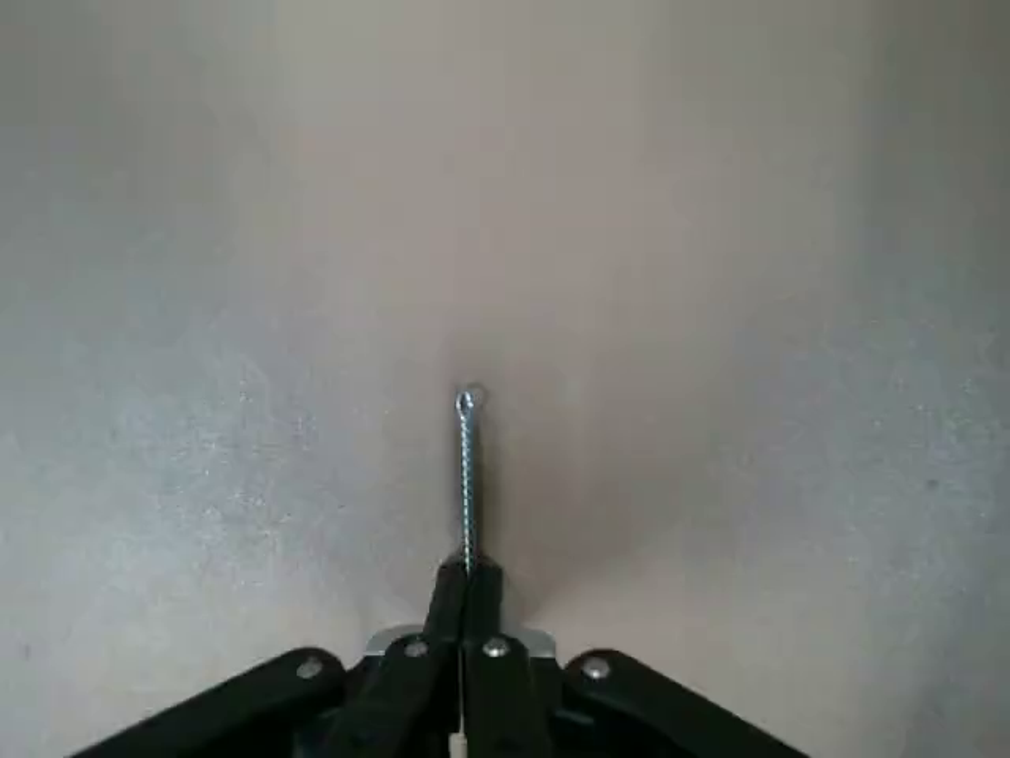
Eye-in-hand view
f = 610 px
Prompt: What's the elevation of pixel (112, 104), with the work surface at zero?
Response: 0.0 centimetres

